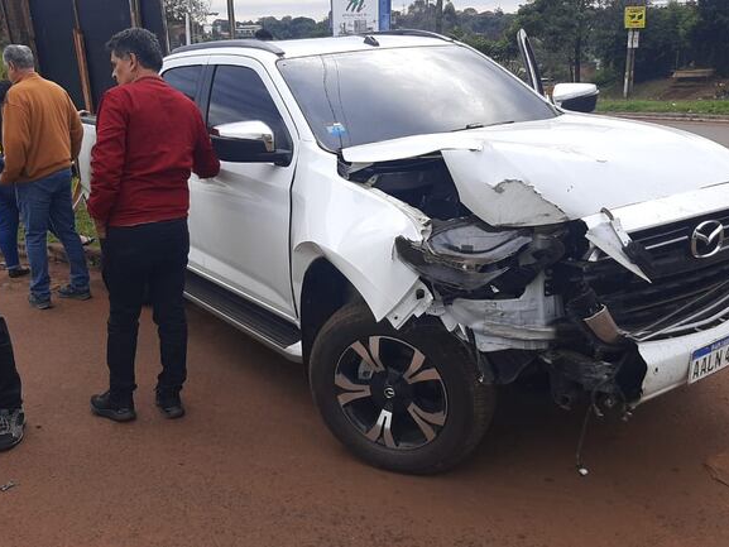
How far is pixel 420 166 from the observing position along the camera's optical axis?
348 cm

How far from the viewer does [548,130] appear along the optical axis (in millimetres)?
3802

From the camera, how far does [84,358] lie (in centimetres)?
473

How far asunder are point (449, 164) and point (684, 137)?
1.37m

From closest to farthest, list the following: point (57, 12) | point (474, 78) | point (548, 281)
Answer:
point (548, 281), point (474, 78), point (57, 12)

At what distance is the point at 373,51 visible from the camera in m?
4.39

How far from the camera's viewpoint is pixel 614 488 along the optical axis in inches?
127

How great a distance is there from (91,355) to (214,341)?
78 centimetres

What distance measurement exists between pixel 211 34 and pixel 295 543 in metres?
26.4

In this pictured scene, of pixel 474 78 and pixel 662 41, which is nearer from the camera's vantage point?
pixel 474 78

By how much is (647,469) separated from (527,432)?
57cm

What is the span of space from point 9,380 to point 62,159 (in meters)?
2.25

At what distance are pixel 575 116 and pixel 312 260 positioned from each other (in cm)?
191

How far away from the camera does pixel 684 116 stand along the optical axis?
22.0 meters

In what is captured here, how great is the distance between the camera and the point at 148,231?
3.52 meters

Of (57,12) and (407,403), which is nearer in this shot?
(407,403)

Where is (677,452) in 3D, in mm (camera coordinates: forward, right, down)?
(3479, 1410, 809)

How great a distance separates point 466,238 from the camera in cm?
289

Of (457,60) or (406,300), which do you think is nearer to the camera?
(406,300)

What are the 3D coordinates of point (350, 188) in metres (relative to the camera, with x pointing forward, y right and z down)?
(3.31, -0.06, -0.37)

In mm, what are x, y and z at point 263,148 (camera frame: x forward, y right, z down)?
(3690, -494, -611)

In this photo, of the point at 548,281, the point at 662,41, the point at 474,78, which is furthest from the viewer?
the point at 662,41

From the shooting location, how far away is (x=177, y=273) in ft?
12.3
